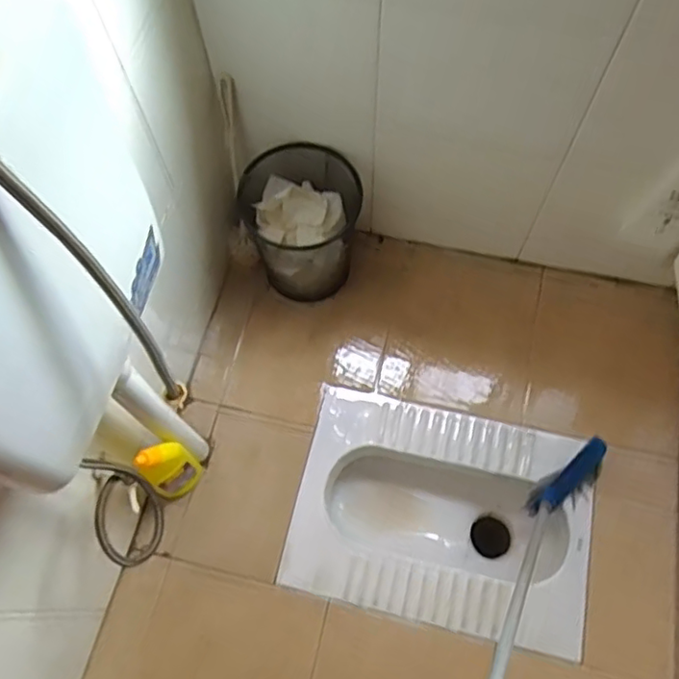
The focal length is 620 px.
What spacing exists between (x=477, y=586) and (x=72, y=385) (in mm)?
781

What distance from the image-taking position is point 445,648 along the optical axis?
1026mm

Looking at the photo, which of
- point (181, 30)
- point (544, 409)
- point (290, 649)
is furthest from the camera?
point (544, 409)

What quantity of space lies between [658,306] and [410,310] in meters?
0.49

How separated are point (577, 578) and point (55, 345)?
37.06 inches

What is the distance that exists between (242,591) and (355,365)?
46.3cm

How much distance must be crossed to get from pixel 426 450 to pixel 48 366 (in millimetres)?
769

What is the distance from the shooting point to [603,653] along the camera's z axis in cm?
103.3

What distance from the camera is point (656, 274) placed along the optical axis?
1150mm

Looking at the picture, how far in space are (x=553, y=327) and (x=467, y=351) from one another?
0.578ft

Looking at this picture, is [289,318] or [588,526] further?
[289,318]

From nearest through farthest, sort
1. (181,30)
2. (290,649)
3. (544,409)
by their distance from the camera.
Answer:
(181,30), (290,649), (544,409)

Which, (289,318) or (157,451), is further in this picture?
(289,318)

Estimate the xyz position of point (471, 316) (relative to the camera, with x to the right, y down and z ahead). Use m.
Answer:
(0.271, -0.046, 1.273)

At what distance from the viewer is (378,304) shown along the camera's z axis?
128.4 cm

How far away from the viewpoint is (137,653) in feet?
3.42

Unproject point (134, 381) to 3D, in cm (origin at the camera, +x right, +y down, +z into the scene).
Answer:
(-26.6, 5.4, 80.4)

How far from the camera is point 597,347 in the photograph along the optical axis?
121.3cm

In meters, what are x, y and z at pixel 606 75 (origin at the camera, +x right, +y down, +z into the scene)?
(0.376, -0.372, 0.876)

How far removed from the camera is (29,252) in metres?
0.49

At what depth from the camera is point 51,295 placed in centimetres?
53.0

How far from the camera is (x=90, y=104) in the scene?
2.071 feet

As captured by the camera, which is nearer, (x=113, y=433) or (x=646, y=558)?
(x=113, y=433)
